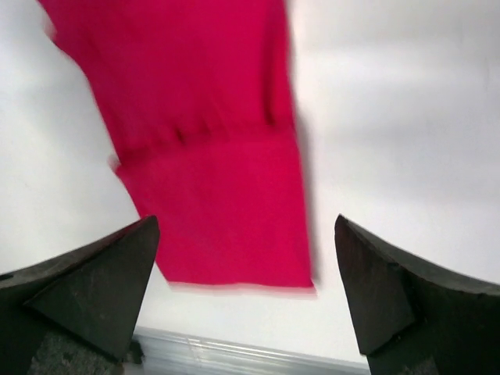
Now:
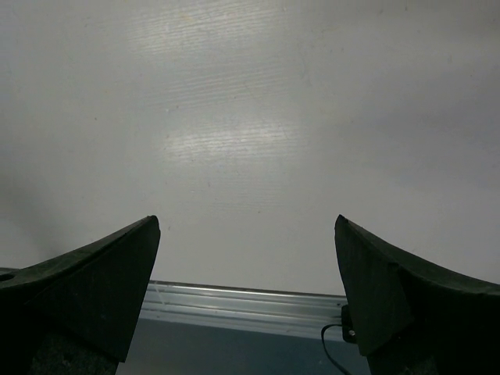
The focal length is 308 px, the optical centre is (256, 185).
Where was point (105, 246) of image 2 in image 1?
on the gripper
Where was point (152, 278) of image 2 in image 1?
[183, 331]
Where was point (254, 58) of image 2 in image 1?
[341, 127]
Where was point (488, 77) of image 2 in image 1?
out of view
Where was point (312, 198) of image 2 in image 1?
hidden
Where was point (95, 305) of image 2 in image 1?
on the gripper
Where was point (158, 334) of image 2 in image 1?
out of view
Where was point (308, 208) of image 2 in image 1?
hidden
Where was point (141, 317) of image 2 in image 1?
[164, 367]
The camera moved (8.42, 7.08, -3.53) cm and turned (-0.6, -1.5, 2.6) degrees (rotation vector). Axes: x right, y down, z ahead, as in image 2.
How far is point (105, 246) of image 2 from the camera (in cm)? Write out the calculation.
Same point in image 1: it moves with the camera, so can't triangulate
Depth by eye ≈ 10.2 cm
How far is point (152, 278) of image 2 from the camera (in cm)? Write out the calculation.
Same point in image 1: (183, 331)
Lens distortion: small
With the camera's turn undone = (183, 331) rotated by (0.6, 1.5, -2.6) degrees = (198, 329)
Disparity in y = 329 − 278 = 51 px
Pixels from centre = 329 − 185 = 144 px
Depth = (focal length × move down − pixels from centre × move ahead) / disparity = (308 × 7.08 − 144 × (-3.53)) / 51 = (2180.64 − (-508.32)) / 51 = 2688.96 / 51 = 52.7 cm
